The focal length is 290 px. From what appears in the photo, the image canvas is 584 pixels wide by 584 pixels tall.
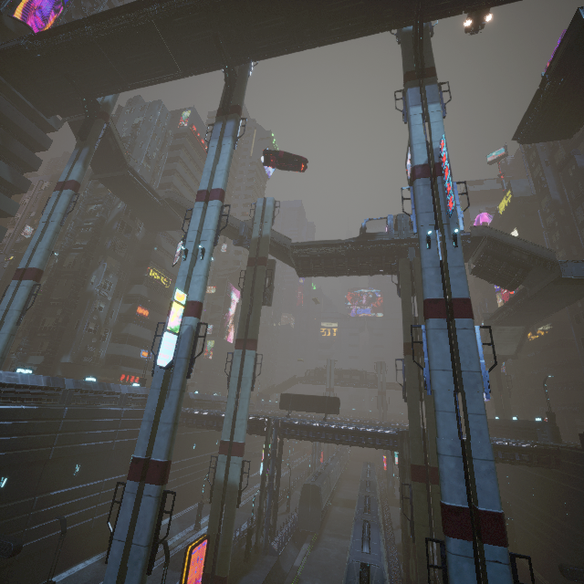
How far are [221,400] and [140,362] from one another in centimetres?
1404

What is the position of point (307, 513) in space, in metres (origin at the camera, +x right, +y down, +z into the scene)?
(1.89, 26.22, 34.59)

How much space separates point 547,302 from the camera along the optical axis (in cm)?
3186

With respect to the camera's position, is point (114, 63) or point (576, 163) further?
point (576, 163)

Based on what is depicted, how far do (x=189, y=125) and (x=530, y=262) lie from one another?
5893 centimetres

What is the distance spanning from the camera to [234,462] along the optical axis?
24.6 metres

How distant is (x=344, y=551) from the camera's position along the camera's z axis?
32500 mm

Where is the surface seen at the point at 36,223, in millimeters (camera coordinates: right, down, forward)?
(-40260, -10875, 46094)

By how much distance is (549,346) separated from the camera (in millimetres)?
46750

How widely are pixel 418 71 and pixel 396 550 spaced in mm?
42308

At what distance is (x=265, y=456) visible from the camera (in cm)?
3105

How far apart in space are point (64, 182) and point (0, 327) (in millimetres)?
13782

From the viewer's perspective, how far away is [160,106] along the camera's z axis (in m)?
50.6

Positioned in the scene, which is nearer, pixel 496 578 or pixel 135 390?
pixel 496 578

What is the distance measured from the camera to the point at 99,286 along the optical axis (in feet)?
127

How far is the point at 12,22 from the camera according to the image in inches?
1180

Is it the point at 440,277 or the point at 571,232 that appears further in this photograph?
the point at 571,232

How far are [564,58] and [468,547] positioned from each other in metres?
34.6

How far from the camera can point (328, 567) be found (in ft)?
95.2

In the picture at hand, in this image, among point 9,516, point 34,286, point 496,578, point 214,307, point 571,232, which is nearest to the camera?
point 496,578

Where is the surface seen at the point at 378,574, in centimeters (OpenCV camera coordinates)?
(530, 1735, 1794)

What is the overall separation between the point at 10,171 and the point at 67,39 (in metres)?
13.9

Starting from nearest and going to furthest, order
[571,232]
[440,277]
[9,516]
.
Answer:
[440,277] → [9,516] → [571,232]
